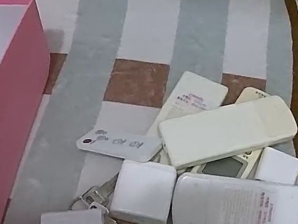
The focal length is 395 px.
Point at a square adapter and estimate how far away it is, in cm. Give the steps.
Position in the image: (140, 194)
Edge pixels: (136, 222), (150, 162)
Span in pixels = sqrt((150 - 136)^2 + (222 - 162)^2) = 62 px
Real span: about 5.7 cm
Depth = focal length * real span / span in pixels = 395 * 5.7 / 62 = 36.3 cm
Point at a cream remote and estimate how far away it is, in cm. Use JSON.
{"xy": [227, 130], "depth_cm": 38.0}
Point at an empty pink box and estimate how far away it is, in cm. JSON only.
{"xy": [1, 144], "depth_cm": 34.9}
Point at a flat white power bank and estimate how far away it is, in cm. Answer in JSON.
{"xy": [238, 208], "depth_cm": 35.2}
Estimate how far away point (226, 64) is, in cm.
46.4
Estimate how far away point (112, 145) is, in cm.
38.5
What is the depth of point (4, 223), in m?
0.372
